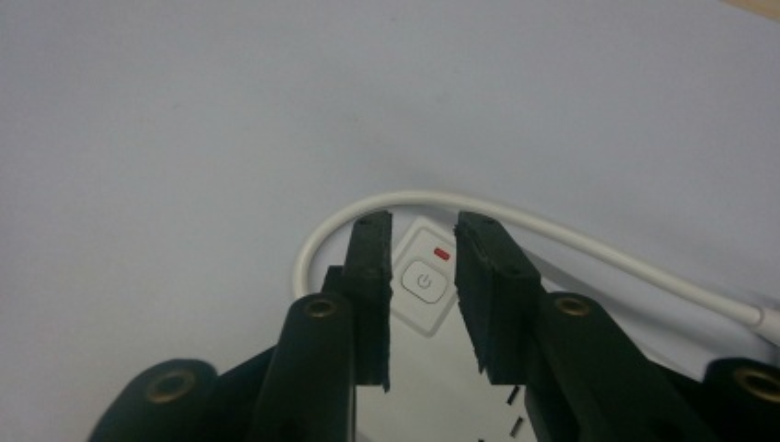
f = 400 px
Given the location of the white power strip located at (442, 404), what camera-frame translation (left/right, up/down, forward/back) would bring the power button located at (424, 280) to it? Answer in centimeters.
right: 0.6, then down: 4.4, then back: 1.2
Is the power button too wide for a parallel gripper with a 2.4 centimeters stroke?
No
